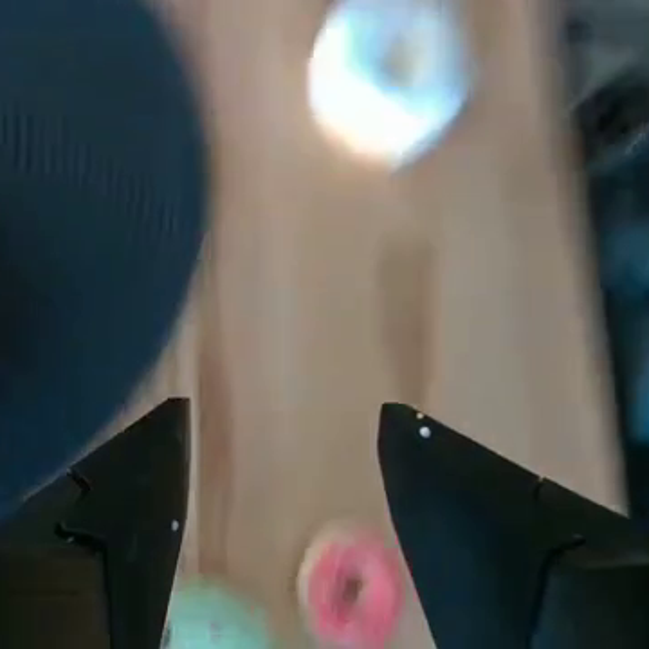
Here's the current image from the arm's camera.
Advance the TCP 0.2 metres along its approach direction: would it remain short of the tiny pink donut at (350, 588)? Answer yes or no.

no

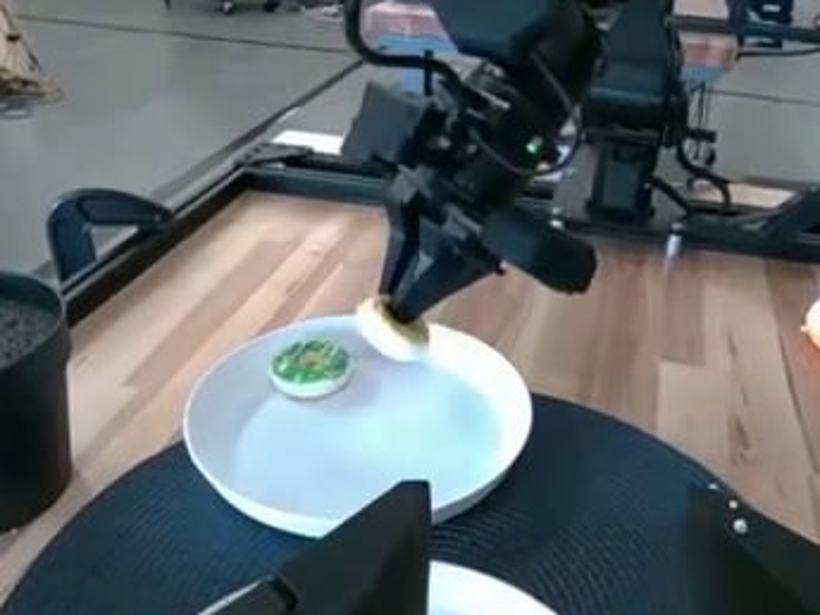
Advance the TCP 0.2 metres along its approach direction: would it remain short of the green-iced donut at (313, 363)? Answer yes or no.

yes

